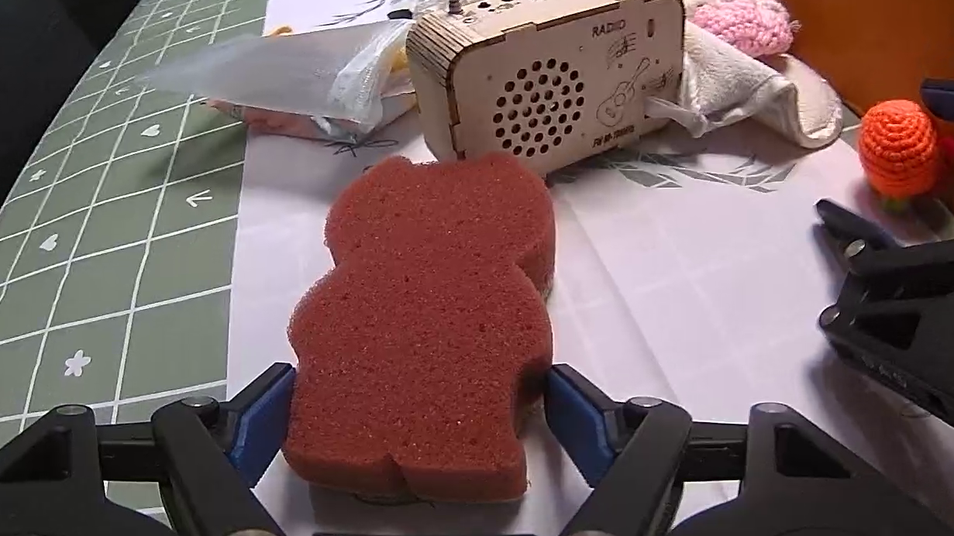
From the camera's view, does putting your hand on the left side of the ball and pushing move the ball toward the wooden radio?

No

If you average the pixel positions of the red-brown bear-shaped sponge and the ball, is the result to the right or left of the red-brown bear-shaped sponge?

Right

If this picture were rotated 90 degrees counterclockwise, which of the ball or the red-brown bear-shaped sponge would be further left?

The ball

